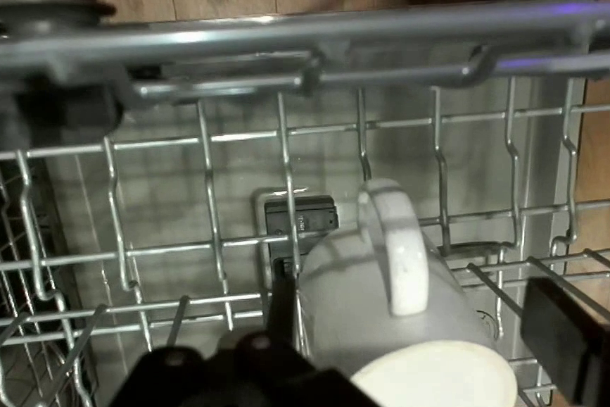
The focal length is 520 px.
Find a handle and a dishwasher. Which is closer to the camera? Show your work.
Handle: at (387, 217), depth ≈ 19.6 cm
Dishwasher: at (67, 132), depth ≈ 10.6 cm
Compare the depths: 10.6 < 19.6
Closer to the camera: dishwasher
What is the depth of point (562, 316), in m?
0.15
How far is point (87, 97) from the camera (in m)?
0.10
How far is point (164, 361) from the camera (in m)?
0.12
